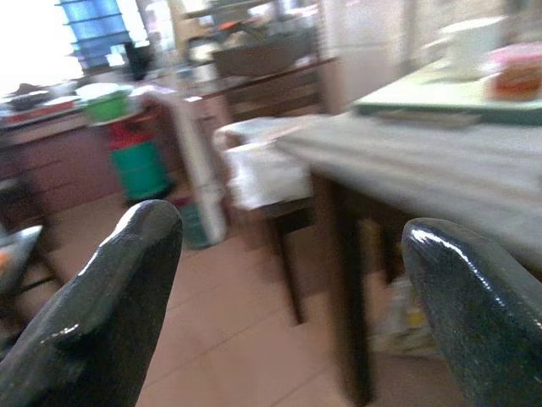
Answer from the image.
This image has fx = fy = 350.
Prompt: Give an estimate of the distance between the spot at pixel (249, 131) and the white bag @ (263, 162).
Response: About 14.3 cm, straight-line.

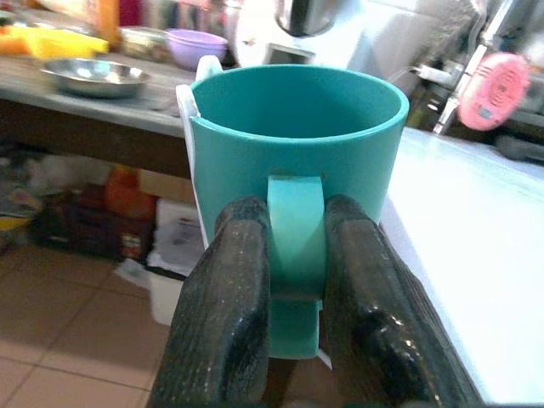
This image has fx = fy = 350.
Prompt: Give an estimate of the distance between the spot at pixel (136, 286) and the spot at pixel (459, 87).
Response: About 110.5 cm, straight-line.

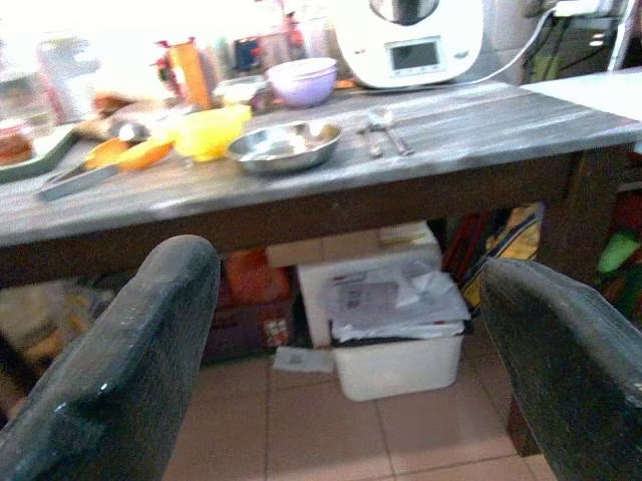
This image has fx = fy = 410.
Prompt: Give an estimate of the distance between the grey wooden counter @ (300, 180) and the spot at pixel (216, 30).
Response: About 72.9 cm, straight-line.

